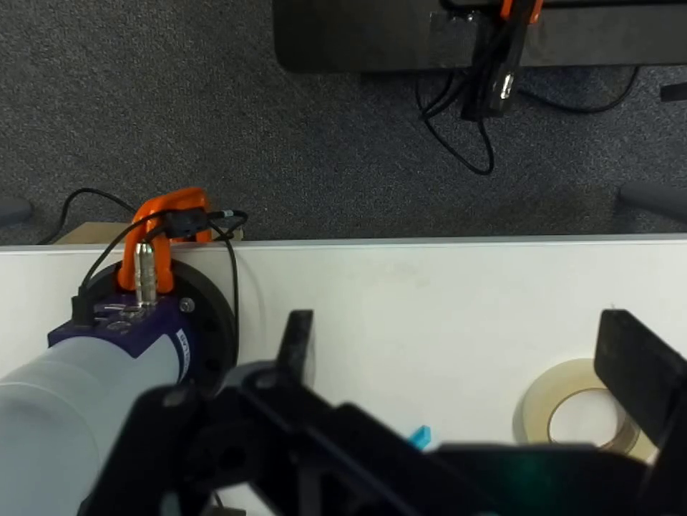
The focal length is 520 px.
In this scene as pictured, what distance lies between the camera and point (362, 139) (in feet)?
3.996

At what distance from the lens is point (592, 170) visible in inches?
46.67

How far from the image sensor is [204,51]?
47.29 inches

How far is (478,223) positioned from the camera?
1238mm

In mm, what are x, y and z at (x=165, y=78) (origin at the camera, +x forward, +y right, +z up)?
(1225, -412, 416)

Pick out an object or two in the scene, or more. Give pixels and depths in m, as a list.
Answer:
- orange clamp [160, 258]: 0.473 m

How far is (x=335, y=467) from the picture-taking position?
0.086m

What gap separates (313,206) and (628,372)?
114.8 centimetres

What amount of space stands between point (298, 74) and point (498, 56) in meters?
0.822

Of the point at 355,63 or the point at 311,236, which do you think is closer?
the point at 355,63

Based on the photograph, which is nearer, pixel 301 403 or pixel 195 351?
pixel 301 403

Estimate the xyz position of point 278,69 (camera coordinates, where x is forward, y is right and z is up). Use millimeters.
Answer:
(1197, -149, 429)

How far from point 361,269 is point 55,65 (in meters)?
1.112

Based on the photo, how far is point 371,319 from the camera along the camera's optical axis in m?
0.502

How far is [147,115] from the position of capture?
1.252m

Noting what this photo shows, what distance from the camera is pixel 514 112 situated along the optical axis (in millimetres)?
1172

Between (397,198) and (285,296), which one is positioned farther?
(397,198)

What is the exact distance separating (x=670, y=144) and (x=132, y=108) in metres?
1.234
